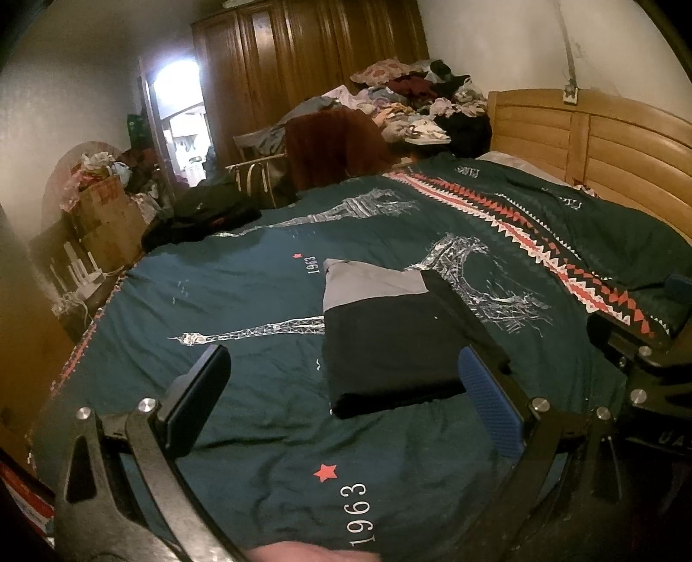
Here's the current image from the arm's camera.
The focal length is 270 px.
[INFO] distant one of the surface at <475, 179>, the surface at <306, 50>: The surface at <306, 50>.
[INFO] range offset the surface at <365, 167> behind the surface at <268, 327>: 38.4 inches.
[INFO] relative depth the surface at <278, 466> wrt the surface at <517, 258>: -11.0 inches.
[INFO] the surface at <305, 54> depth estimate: 61.0 inches.
